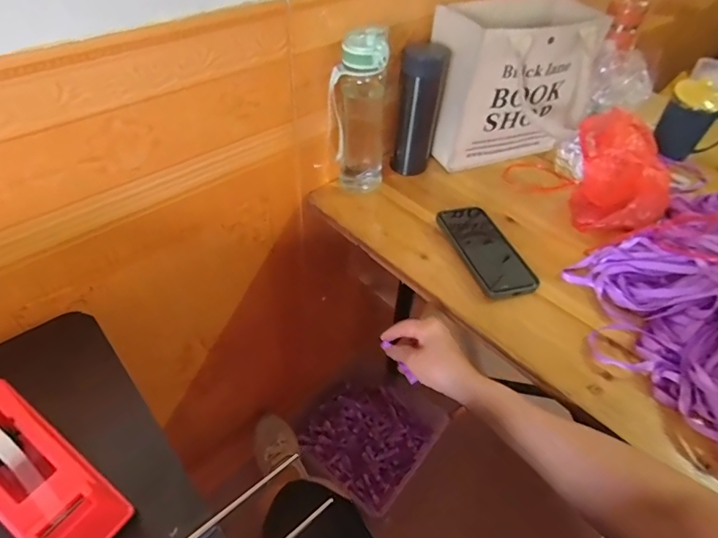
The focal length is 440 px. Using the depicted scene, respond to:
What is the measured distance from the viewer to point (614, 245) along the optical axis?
0.596 metres

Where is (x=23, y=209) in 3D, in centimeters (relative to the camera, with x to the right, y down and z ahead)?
(-33.1, -5.9, 41.9)

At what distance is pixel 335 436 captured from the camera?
1051mm

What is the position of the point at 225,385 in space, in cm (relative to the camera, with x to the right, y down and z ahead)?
(-31.7, 27.6, 101.9)

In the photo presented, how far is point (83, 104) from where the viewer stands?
40.6 cm

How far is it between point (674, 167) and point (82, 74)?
91.9 centimetres

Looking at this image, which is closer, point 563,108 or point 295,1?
point 295,1

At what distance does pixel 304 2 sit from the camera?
1.698ft

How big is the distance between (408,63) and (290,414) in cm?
90.9

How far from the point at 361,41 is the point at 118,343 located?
0.522 m

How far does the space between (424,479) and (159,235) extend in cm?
91.4

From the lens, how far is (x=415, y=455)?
1.062 meters

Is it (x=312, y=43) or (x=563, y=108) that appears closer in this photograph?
(x=312, y=43)

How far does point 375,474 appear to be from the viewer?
1.015m

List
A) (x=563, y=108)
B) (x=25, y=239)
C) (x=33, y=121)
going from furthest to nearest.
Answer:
(x=563, y=108) > (x=25, y=239) > (x=33, y=121)

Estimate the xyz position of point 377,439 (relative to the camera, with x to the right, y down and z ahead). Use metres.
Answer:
(0.043, 0.412, 1.054)

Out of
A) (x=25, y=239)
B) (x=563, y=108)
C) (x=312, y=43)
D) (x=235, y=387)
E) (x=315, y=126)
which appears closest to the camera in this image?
(x=25, y=239)

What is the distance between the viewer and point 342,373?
1.164 m

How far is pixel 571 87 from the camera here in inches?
27.65

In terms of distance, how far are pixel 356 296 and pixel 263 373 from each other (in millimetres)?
302

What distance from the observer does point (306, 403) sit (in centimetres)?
117.8

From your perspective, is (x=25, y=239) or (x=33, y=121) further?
(x=25, y=239)

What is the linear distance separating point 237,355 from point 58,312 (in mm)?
531
